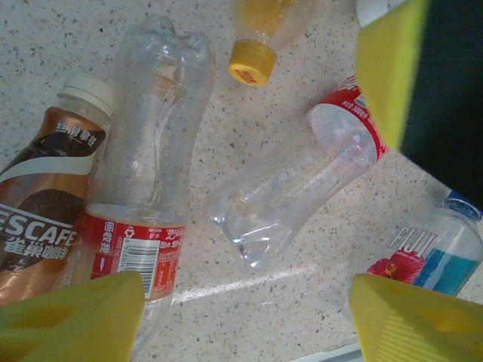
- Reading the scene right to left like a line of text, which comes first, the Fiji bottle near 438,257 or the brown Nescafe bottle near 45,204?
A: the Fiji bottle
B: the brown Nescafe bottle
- A
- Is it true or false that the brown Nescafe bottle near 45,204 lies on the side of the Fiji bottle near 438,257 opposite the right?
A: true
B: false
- A
